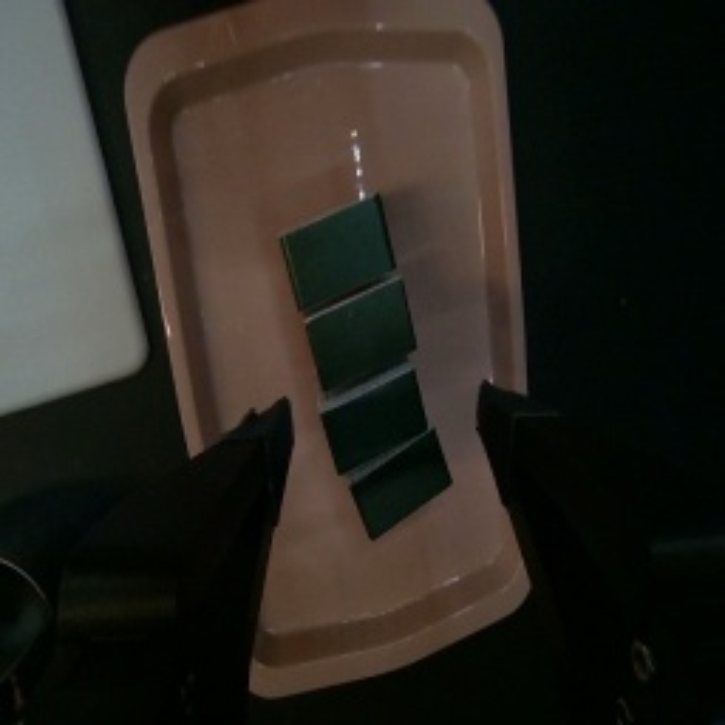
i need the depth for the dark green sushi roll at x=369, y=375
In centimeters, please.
16.1 cm
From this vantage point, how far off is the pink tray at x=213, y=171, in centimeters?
18.2 cm
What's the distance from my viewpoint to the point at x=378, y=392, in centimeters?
15.8 cm
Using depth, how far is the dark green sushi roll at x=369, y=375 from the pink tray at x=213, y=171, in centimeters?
9.2 cm
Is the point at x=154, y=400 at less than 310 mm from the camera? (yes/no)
Yes
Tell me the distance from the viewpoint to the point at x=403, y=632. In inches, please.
8.4 in
